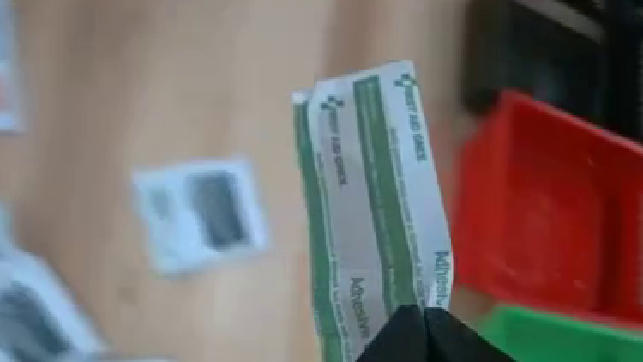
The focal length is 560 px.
What's the depth to the red bin at (571,235) in mm? -> 367mm
From this vantage point, how far off is the pale-green strip at (381,215) in mm? -> 127mm
The spot at (297,263): less than 670mm from camera? -> yes
What is the true 3D distance from the spot at (103,67) to the spot at (400,321) in mm? -> 226mm
Tell me the distance from the camera to the spot at (400,321). (Unit: mm) -> 95mm
Estimate depth: the spot at (204,163). (Unit: mm) -> 283mm
Is the spot at (91,253) nearer than 480mm to the camera or not? -> yes
Is the spot at (103,67) nearer to the camera than the spot at (35,335), or the other way round? -> the spot at (35,335)
